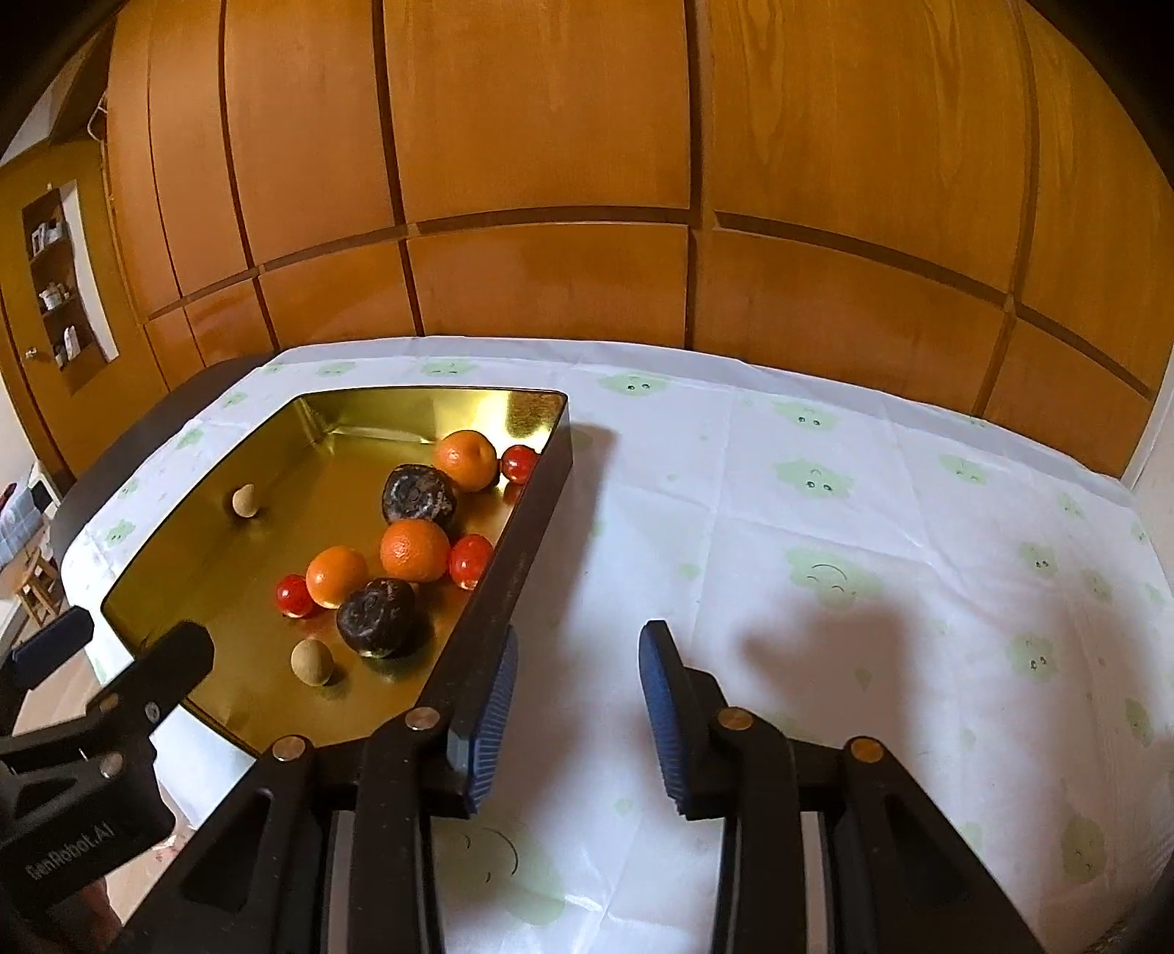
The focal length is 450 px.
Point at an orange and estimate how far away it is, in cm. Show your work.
Pixel: (413, 548)
Endpoints: (414, 519), (414, 582)
Apparent size = 582 - 519 = 63 px
True size ~ 3.4 cm
Depth = focal length * true size / apparent size = 450 * 3.4 / 63 = 24.3 cm
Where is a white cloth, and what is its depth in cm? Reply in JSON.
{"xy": [919, 577], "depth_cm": 24.0}
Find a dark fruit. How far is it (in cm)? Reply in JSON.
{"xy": [376, 617], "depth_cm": 20.7}
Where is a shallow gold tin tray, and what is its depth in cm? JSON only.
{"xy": [320, 461], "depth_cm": 35.7}
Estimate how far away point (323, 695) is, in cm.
20.0
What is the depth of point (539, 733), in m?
0.19
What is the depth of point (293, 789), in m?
0.05
